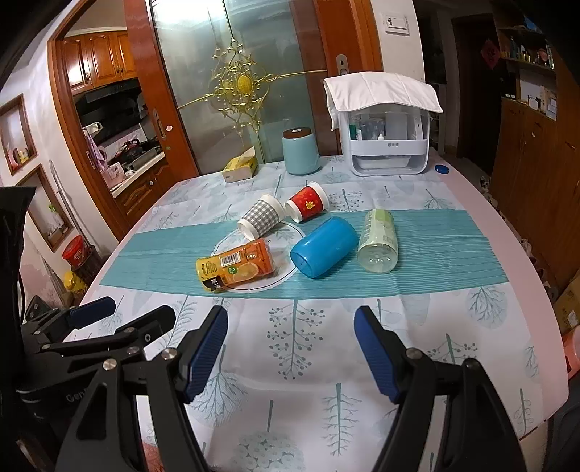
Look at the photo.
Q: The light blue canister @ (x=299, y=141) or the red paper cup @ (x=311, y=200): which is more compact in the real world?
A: the red paper cup
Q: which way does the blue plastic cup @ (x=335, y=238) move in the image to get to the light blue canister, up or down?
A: up
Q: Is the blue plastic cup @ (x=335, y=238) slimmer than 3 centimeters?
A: no
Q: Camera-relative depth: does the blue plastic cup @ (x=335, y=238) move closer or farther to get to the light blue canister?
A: farther
